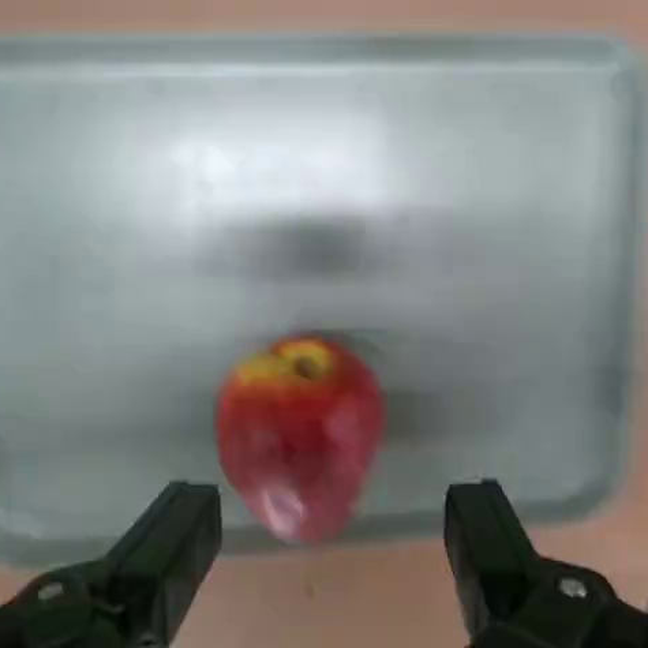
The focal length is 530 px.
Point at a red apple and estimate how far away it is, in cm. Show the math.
Location: (300, 435)
Edges: (259, 520), (330, 341)
Size in pixels = √((330 − 259)² + (520 − 341)²) = 193 px
Physical size ≈ 8.2 cm
Depth = focal length × physical size ÷ size in pixels = 530 × 8.2 ÷ 193 = 22.5 cm
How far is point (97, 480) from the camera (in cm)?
27.4
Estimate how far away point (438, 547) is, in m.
0.304
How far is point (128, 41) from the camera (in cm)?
23.0
